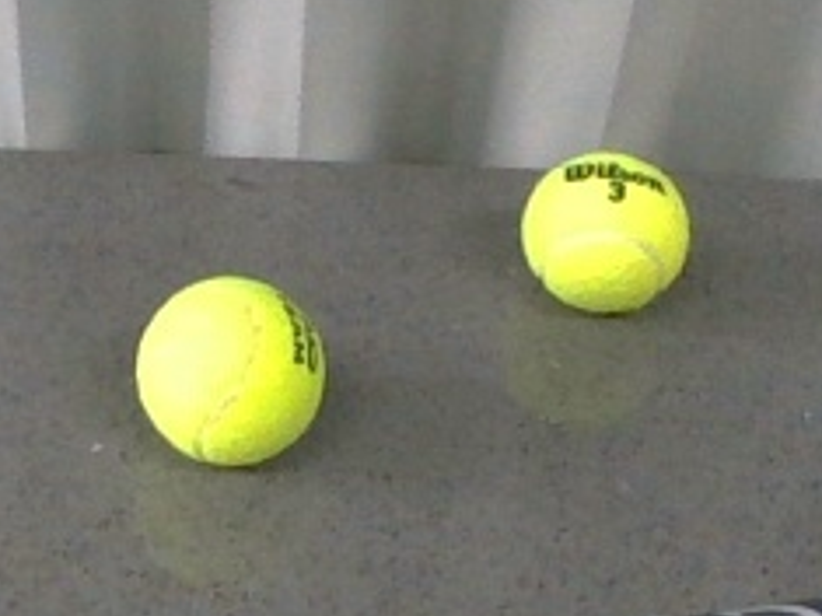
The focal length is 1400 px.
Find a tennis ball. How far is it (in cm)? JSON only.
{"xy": [229, 372], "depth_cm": 47.5}
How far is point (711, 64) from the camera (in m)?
0.698
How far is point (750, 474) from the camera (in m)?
0.523
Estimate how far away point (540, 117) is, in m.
0.704
